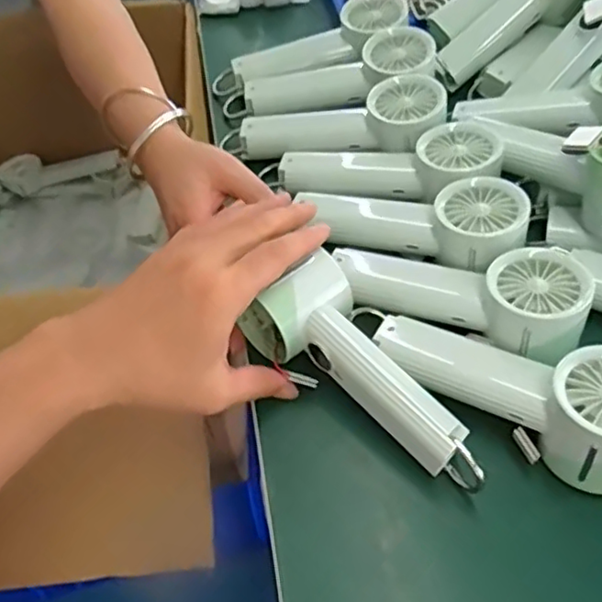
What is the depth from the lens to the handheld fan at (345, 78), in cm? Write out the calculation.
Edges: (225, 117), (433, 37)
Actual span across the line of sight ≈ 20.2 cm
Span in pixels = √((433 - 225)² + (117 - 37)²) = 223 px
Focal length ≈ 630 px
Distance = focal length · actual span / span in pixels = 630 · 20.2 / 223 = 57.1 cm
